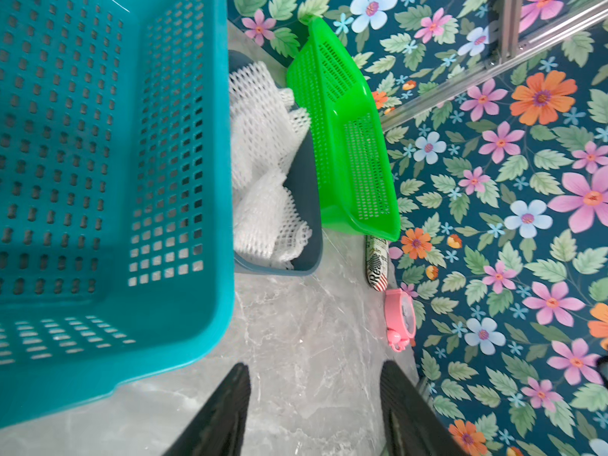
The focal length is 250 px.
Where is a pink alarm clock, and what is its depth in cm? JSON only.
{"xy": [399, 303], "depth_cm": 61.5}
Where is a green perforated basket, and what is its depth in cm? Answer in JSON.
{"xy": [353, 122], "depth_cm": 64.4}
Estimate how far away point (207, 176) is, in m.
0.185
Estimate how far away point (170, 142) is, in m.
0.211
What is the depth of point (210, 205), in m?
0.179
